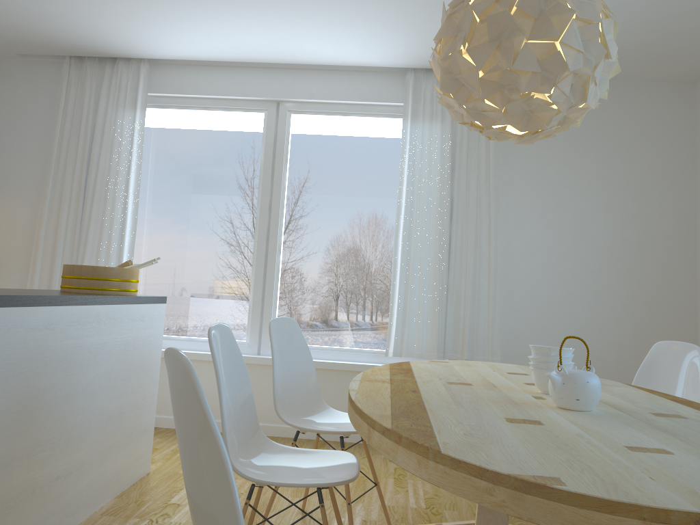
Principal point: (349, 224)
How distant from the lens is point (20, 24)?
4.11 metres

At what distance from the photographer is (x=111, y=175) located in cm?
449

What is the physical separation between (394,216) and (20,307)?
288cm

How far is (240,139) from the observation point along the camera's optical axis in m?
4.65

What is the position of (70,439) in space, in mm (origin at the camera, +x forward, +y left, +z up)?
(2429, 1121, -866)

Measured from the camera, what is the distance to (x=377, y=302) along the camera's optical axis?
175 inches

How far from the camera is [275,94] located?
15.0 ft

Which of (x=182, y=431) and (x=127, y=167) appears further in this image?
(x=127, y=167)

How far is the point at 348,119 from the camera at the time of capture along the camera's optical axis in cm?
462

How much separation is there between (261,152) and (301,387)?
2.28m

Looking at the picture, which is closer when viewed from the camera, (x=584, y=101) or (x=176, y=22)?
(x=584, y=101)

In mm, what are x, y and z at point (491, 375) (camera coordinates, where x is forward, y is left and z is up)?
(2488, -580, -622)

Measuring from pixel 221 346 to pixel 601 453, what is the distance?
120 cm

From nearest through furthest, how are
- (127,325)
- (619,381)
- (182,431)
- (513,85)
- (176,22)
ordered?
(182,431) → (513,85) → (127,325) → (176,22) → (619,381)

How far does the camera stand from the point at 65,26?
13.4 feet

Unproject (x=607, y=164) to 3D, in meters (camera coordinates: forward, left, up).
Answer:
(4.37, -1.86, 0.43)

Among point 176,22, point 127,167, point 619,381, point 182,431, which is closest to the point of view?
point 182,431

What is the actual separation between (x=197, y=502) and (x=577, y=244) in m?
3.79

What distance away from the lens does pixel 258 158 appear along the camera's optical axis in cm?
463

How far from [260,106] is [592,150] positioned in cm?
248

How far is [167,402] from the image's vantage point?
4.35 m

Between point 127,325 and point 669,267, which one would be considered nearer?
point 127,325

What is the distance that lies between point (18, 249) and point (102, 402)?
242 cm
